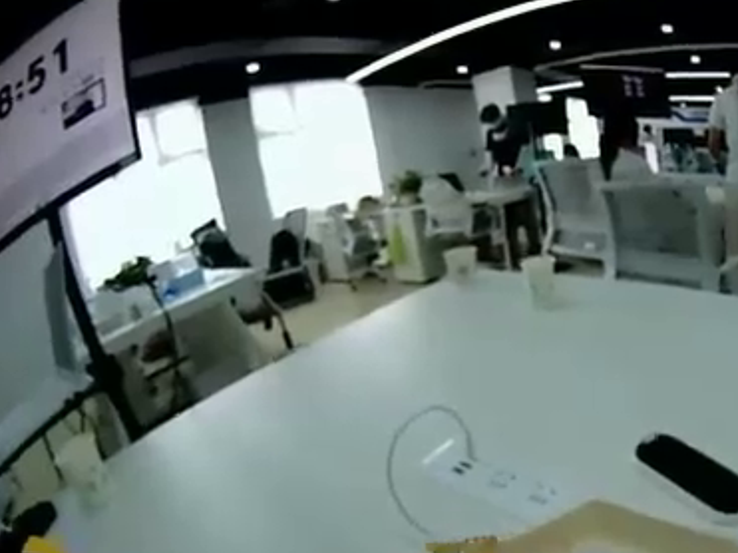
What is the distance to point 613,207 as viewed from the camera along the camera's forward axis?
4.687 ft

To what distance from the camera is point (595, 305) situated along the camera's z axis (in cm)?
65.8

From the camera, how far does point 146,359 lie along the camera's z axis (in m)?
3.766

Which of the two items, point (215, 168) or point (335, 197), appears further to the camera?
point (335, 197)

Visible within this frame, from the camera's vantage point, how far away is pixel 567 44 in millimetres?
4798

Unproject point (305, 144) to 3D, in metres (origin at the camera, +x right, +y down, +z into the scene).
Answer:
(-0.875, -1.713, 5.243)

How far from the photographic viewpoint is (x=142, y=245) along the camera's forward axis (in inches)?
165.49

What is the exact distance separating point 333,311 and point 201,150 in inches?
101.19

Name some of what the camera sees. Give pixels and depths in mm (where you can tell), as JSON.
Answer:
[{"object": "white power strip", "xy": [496, 478], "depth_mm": 328}, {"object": "clock screen", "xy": [18, 114]}, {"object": "black remote", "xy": [695, 472], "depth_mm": 231}]

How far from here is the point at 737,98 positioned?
4.272ft

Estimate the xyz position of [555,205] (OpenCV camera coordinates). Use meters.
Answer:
(0.960, -0.408, 2.065)

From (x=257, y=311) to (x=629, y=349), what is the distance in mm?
2211

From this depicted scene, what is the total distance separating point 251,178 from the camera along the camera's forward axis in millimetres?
4893

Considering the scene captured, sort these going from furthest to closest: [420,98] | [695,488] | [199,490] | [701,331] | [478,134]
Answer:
[478,134] → [420,98] → [701,331] → [199,490] → [695,488]

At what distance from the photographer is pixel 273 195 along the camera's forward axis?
16.599 feet

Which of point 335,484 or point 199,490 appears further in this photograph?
point 199,490

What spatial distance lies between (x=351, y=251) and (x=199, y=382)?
8.967 ft

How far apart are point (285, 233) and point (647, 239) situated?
199.5 centimetres
